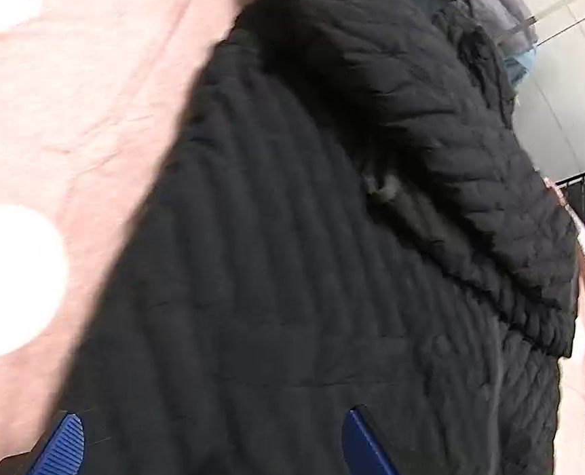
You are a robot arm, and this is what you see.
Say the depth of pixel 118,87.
Maybe 216 millimeters.
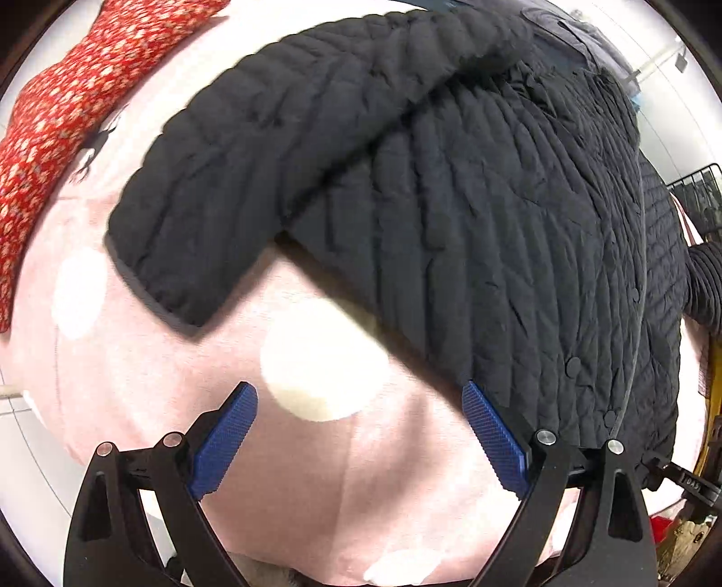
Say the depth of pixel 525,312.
Maybe 134 millimeters.
